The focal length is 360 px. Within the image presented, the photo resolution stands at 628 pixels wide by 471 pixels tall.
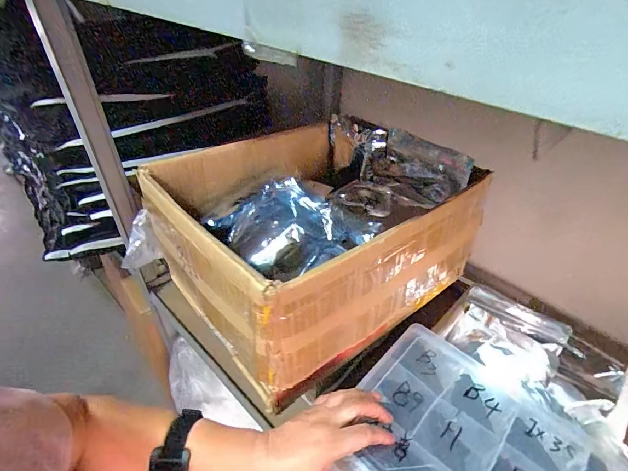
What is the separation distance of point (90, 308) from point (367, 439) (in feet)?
6.370

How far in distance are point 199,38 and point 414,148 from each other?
321mm

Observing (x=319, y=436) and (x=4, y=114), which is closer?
(x=319, y=436)

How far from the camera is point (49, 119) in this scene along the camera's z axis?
0.887m

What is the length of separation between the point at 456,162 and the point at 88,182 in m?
0.789

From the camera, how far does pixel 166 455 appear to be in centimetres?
33.7

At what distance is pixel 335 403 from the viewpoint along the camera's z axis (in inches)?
14.74

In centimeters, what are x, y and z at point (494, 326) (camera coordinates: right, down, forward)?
(27.3, 13.7, 54.2)

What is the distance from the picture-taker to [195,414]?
0.377 metres

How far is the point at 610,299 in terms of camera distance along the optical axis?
76.4 centimetres

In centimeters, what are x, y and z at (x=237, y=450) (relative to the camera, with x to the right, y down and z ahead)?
(-7.3, 20.5, 34.3)

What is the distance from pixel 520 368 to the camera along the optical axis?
503 mm

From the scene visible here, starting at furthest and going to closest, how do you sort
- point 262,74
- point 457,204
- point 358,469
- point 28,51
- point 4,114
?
point 4,114
point 28,51
point 262,74
point 457,204
point 358,469

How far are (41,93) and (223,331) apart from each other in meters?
0.805

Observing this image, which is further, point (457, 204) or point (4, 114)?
point (4, 114)

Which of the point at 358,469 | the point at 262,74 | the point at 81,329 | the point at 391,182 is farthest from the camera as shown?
the point at 81,329

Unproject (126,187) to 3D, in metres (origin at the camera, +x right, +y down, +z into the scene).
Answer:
(-0.312, -0.080, 0.598)

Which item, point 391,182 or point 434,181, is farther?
point 391,182

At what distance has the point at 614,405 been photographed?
47.3 centimetres

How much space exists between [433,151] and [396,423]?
0.353 metres

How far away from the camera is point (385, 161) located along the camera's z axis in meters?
0.580

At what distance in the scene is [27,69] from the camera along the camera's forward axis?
2.625 feet

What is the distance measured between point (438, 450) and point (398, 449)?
4.9 centimetres
